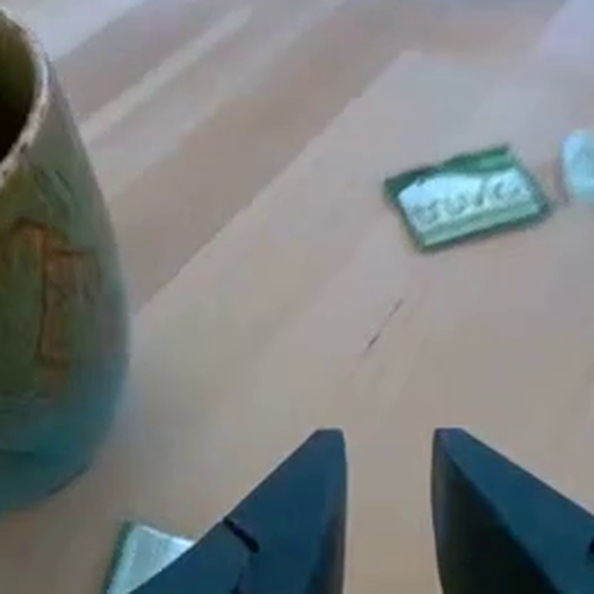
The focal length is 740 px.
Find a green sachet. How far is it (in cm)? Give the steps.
Position in the image: (467, 196)
Endpoints: (401, 213), (533, 178)
Apparent size = sqrt((533 - 401)^2 + (213 - 178)^2) = 137 px
Physical size: about 5.3 cm
Depth = focal length * physical size / apparent size = 740 * 5.3 / 137 = 28.6 cm
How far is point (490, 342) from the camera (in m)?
0.237
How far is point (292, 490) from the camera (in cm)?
8.3
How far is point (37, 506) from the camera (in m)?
0.213
